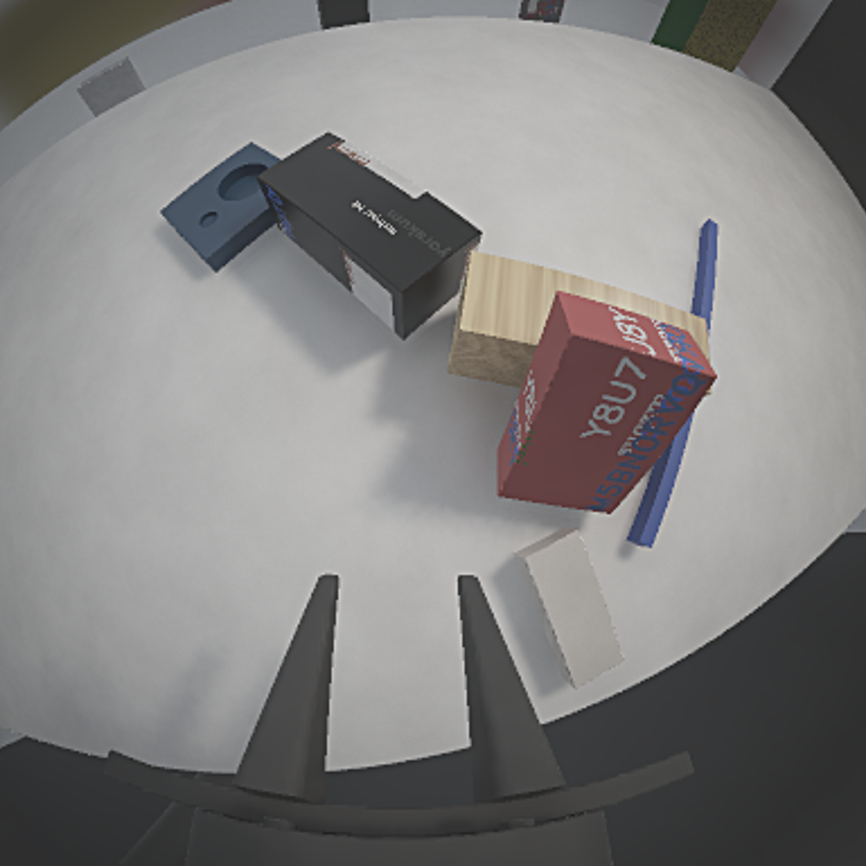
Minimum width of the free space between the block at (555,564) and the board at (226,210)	9 in
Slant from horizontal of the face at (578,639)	0 degrees
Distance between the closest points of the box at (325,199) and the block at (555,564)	5 in
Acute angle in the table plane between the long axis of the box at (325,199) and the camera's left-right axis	45 degrees
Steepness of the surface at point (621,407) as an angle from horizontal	58 degrees
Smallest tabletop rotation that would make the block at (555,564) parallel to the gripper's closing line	67 degrees
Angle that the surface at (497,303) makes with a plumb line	90 degrees
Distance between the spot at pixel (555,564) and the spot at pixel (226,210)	11 in
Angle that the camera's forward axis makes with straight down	11 degrees
